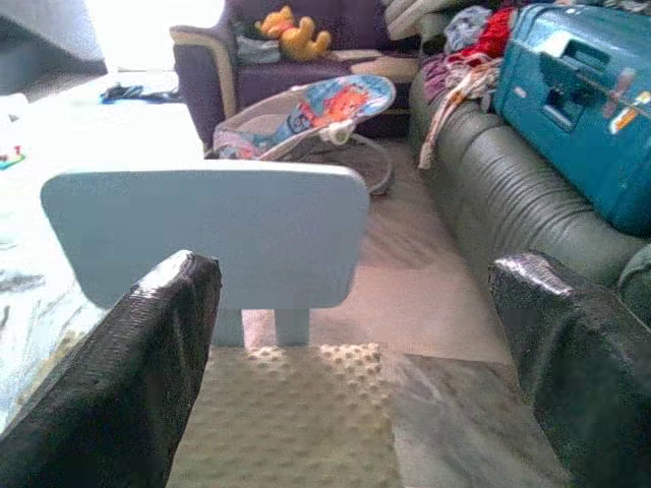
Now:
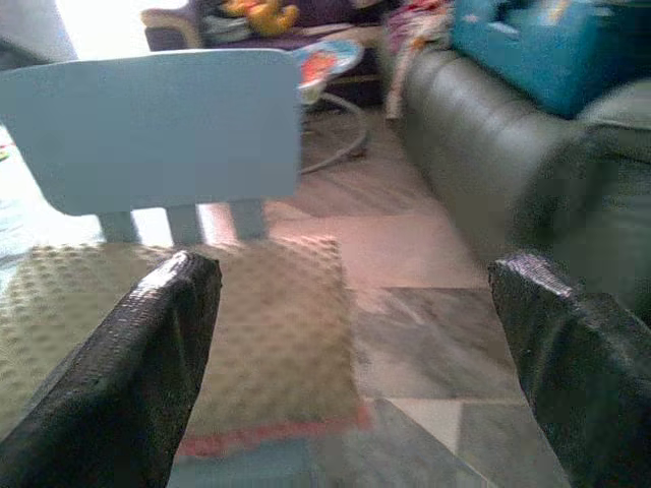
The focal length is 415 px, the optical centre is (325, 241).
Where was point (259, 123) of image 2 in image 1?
[318, 242]
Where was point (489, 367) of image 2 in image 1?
[508, 457]
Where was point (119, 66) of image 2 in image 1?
[180, 181]
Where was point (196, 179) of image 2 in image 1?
[244, 288]
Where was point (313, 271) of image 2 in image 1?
[362, 406]
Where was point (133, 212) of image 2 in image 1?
hidden
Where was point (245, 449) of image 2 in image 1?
out of view
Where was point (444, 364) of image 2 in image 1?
[462, 449]
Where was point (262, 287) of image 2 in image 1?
[310, 421]
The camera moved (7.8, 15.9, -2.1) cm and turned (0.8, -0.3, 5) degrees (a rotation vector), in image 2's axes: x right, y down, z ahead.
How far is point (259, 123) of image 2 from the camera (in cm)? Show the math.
Same point in image 1: (318, 242)
Lens distortion: small
Corrected for the turn = (318, 242) rotated by (-0.8, 0.3, -5) degrees = (321, 248)
Shift in y = 248 − 123 = 125 px
Pixels from centre = 248 − 241 = 7 px
Depth = (focal length × move down − pixels from centre × move ahead) ÷ shift = (415 × 15.9 − 7 × (-2.1)) ÷ 125 = (6598.5 − (-14.7)) ÷ 125 = 6613.2 ÷ 125 = 52.9 cm
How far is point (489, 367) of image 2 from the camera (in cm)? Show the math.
Same point in image 1: (508, 457)
Lens distortion: small
Corrected for the turn = (508, 457) rotated by (-0.8, 0.3, -5) degrees = (530, 448)
Shift in y = 448 − 367 = 81 px
Pixels from centre = 448 − 241 = 207 px
Depth = (focal length × move down − pixels from centre × move ahead) ÷ shift = (415 × 15.9 − 207 × (-2.1)) ÷ 81 = (6598.5 − (-434.7)) ÷ 81 = 7033.2 ÷ 81 = 86.8 cm
